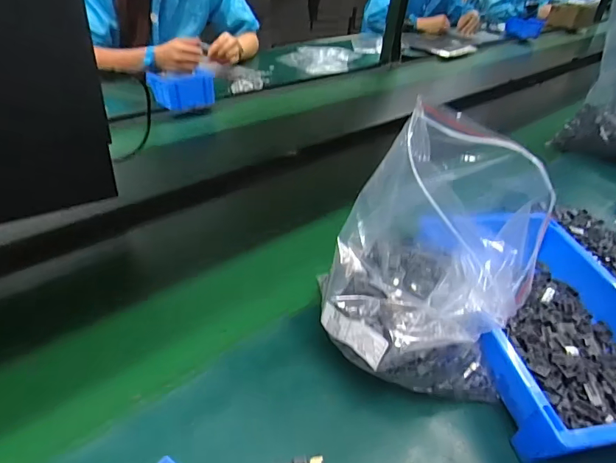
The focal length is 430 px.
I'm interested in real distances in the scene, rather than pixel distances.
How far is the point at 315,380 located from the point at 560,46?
231.0cm

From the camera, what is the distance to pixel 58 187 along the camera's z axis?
0.579 meters

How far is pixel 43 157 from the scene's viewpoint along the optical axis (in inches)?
21.50

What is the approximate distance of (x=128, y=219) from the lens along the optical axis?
2.243 feet

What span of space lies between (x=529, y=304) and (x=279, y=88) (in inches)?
34.03

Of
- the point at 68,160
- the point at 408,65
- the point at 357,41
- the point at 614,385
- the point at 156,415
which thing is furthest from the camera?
the point at 357,41

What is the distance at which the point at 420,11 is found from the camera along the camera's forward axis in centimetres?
211.0

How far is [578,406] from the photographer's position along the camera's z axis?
0.422m

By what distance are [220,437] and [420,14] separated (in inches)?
89.77

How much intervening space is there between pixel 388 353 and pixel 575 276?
1.240 ft

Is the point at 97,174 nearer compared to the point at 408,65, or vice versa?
the point at 97,174

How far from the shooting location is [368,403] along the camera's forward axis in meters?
0.439

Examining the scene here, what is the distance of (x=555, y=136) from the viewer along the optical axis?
1013mm

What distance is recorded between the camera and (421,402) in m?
0.450

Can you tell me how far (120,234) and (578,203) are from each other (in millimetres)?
857

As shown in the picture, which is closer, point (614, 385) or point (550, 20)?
point (614, 385)

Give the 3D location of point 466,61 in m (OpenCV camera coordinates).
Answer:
(0.586, -0.627, 1.569)

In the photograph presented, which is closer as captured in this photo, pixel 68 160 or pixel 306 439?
pixel 306 439

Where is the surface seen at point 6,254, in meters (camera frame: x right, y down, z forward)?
(-0.414, 0.032, 0.584)

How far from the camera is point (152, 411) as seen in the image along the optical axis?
395 millimetres

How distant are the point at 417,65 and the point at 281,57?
47.4cm

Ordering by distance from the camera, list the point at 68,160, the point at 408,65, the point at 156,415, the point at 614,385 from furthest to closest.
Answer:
the point at 408,65 > the point at 68,160 > the point at 614,385 > the point at 156,415

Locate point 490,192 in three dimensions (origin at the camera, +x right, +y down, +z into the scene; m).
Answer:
(0.173, -0.037, 0.403)
